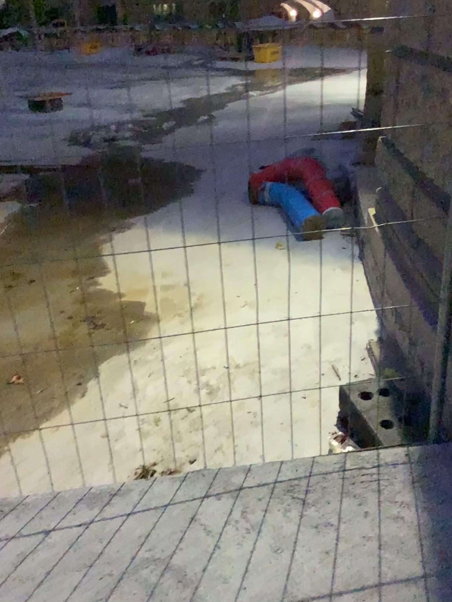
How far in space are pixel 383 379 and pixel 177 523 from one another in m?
1.15

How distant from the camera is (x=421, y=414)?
264cm

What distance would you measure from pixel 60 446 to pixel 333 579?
133 cm

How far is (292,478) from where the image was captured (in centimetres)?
204

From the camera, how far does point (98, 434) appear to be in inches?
104

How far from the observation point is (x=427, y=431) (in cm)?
249

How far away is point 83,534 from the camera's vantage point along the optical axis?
6.24ft

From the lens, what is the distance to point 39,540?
1.89m

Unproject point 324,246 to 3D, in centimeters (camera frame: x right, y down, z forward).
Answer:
(73, -40, 462)

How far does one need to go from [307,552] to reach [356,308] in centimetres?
220

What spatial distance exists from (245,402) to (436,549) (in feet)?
3.94

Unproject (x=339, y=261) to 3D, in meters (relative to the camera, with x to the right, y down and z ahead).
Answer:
(0.80, -0.28, 4.39)

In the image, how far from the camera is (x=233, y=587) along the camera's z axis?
1675 mm

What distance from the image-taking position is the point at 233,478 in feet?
6.78

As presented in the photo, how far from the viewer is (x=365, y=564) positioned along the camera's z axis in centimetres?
171

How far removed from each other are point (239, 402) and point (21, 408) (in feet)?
3.55

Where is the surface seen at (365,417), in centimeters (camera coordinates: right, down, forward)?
(54, 45, 241)
